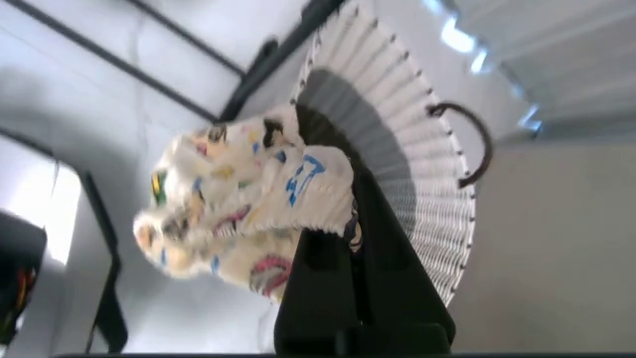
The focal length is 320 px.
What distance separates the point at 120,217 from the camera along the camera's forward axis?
2.330ft

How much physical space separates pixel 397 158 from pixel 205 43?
54.1 centimetres

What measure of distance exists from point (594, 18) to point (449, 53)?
1.322ft

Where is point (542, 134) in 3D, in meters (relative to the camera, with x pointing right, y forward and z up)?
(0.933, 1.319, 0.186)

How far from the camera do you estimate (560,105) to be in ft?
4.226

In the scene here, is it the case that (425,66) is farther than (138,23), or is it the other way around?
(425,66)

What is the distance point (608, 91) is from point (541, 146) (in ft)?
1.032

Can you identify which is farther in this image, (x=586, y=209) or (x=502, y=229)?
(x=502, y=229)

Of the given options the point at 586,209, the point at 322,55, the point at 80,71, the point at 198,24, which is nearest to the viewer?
the point at 322,55

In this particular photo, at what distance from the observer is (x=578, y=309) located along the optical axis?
84.1 centimetres

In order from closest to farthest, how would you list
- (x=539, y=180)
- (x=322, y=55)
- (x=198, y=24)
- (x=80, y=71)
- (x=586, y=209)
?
1. (x=322, y=55)
2. (x=80, y=71)
3. (x=198, y=24)
4. (x=586, y=209)
5. (x=539, y=180)

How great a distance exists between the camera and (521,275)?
979mm

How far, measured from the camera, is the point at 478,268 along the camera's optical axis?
3.568ft

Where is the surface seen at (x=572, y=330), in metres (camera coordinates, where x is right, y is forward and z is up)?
(0.671, 0.833, -0.395)

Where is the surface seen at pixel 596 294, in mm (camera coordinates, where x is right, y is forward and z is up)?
(731, 830, -300)

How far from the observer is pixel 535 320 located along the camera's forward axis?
903 millimetres

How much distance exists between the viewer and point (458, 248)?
544mm

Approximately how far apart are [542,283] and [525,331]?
145 mm

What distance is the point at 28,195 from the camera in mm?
446

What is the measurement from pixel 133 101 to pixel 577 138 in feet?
4.327

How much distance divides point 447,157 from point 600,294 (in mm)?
668

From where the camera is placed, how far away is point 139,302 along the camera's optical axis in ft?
2.385

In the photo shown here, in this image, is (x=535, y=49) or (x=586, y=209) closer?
(x=586, y=209)
